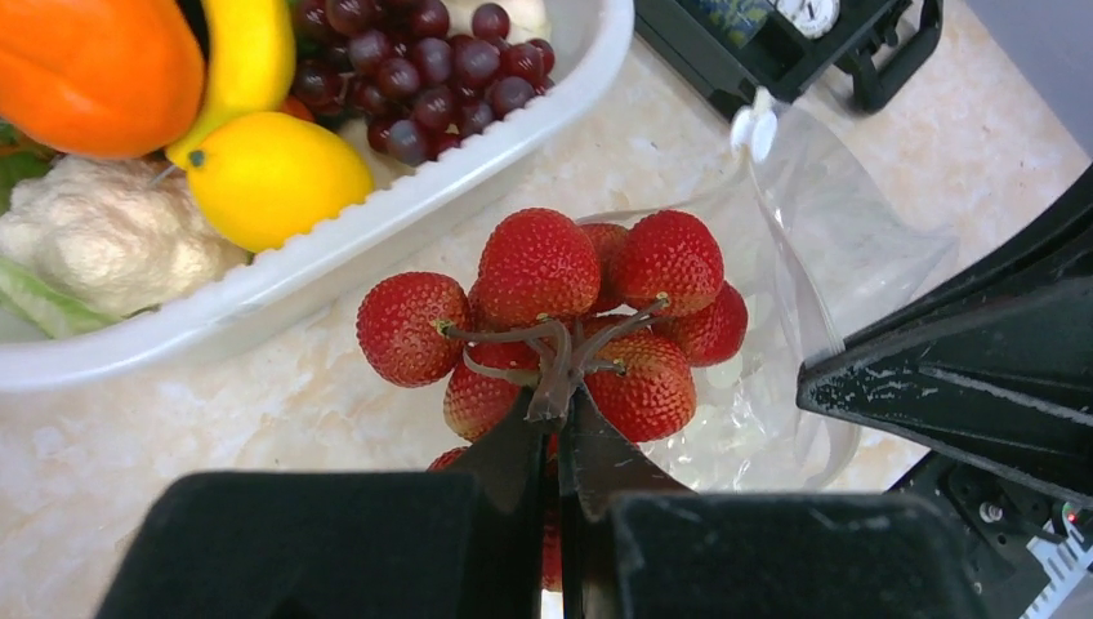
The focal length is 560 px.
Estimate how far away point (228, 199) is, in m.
0.220
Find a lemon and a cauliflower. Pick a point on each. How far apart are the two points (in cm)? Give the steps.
Lemon: pixel (275, 173), depth ~ 22.2 cm
Cauliflower: pixel (115, 239), depth ~ 23.7 cm
Difference across the image ~ 8.1 cm
Depth difference = 23.7 - 22.2 = 1.5 cm
Distance = sqrt(difference across the image**2 + depth difference**2) = sqrt(8.1**2 + 1.5**2) = 8.2 cm
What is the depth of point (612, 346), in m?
0.172
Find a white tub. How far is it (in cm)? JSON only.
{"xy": [206, 328], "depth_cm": 19.5}
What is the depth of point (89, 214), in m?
0.239
